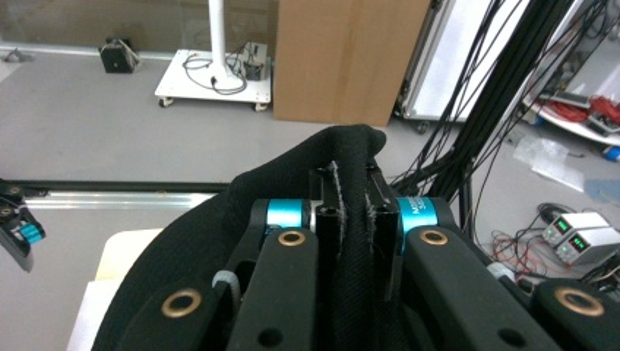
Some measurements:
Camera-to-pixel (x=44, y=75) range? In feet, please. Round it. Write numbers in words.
seven feet
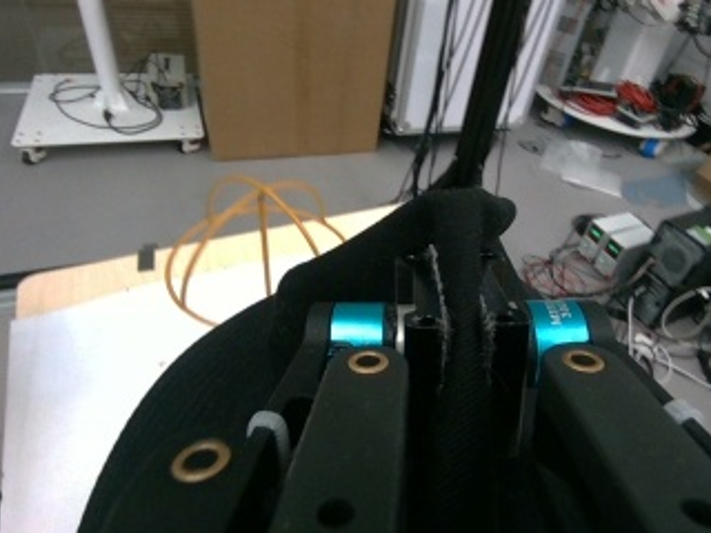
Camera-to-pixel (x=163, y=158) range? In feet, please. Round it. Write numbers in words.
seven feet
